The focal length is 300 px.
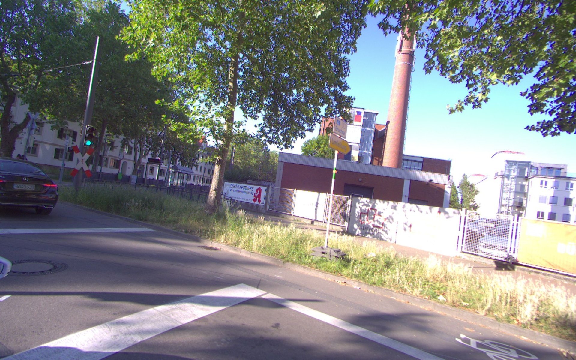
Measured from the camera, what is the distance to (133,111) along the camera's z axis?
27.2 m

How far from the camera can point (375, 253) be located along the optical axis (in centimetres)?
847

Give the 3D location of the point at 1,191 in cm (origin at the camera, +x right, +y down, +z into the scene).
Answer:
(-643, 7, 662)

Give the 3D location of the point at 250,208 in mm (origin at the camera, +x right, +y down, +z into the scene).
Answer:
(-2827, 1399, 21323)

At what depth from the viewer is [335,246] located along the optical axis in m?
8.75

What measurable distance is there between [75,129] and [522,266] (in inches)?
2182

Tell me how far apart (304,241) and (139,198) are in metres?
6.03

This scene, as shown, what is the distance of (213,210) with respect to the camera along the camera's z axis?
12.2 meters

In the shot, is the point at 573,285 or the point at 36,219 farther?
the point at 573,285

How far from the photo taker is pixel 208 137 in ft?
39.6

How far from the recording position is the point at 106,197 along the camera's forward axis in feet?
35.2

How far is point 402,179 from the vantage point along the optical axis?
1013 inches

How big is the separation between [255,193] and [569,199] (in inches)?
3431

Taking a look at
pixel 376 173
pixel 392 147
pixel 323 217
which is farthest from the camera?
pixel 392 147

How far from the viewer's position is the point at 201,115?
10.9 metres

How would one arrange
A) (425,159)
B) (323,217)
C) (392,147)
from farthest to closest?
(425,159), (392,147), (323,217)

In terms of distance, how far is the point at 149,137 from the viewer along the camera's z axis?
163 feet

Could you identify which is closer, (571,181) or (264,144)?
(264,144)

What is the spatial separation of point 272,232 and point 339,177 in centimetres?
1751

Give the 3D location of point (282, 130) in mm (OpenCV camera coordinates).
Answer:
(-378, -3261, 17276)

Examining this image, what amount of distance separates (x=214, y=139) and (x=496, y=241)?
10.9 metres

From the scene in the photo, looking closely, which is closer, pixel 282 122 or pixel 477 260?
pixel 477 260

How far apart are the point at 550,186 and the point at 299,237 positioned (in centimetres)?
9177
